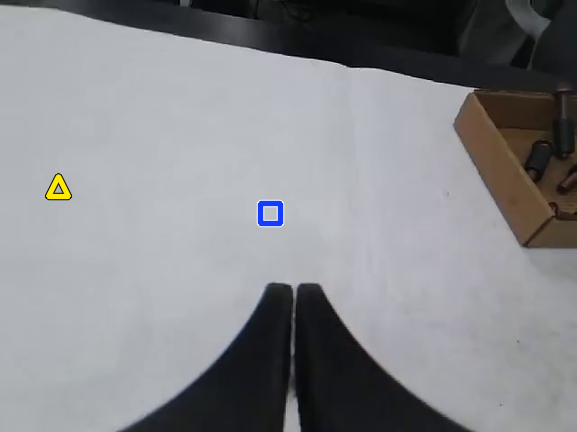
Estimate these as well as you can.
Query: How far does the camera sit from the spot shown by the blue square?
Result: 330 millimeters
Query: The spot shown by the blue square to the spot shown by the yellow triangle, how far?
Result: 149 millimeters
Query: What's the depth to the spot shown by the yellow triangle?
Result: 311 millimeters
